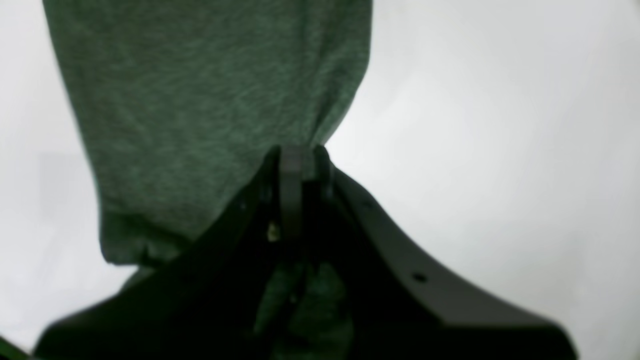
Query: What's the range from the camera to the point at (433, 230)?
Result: 5.3 in
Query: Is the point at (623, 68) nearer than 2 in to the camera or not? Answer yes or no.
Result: no
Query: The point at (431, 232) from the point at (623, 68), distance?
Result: 5.1 in
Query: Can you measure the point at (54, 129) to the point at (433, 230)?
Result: 7.2 in
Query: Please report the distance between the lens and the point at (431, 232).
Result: 5.3 in
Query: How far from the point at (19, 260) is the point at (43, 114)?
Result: 2.7 in
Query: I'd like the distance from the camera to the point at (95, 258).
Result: 5.0 in
